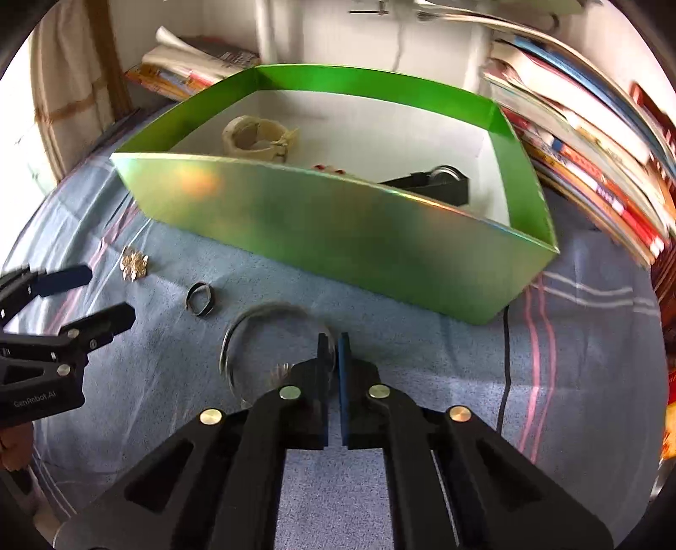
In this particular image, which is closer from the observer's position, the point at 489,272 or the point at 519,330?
the point at 489,272

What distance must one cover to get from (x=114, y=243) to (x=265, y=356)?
0.18 metres

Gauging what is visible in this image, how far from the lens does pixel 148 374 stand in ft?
0.38

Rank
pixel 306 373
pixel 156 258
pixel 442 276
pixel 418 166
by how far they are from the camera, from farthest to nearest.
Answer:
pixel 418 166
pixel 156 258
pixel 442 276
pixel 306 373

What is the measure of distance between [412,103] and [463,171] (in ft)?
0.28

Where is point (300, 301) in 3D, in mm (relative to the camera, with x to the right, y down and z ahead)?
(-19, 15, 146)

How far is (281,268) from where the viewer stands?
158 millimetres

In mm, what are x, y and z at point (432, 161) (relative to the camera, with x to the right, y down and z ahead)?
(95, -110, 224)

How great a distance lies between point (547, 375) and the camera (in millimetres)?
108

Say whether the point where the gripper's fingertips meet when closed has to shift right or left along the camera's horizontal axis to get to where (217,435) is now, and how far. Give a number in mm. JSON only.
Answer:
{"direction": "left", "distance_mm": 33}

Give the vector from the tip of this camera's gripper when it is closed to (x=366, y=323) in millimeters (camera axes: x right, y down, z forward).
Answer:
(16, -11, 9)

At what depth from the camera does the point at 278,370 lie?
12.3cm

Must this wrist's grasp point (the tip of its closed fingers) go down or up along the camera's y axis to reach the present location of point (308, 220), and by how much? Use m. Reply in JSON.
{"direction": "up", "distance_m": 0.061}

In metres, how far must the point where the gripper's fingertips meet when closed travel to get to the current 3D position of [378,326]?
0.03

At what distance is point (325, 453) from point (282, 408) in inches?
2.18

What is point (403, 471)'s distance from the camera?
4.6cm

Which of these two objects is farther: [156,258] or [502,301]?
[156,258]

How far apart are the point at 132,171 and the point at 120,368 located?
0.435 feet

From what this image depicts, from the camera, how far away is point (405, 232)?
0.10 meters

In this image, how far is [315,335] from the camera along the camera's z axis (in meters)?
0.13

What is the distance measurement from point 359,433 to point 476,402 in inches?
3.33

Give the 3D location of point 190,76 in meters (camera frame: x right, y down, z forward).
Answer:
(-0.251, -0.346, 0.302)

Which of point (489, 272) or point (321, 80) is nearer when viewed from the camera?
point (489, 272)

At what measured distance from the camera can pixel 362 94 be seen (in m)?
0.23

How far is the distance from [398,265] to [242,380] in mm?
96

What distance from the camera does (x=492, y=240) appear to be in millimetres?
84

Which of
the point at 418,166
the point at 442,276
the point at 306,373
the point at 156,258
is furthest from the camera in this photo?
the point at 418,166
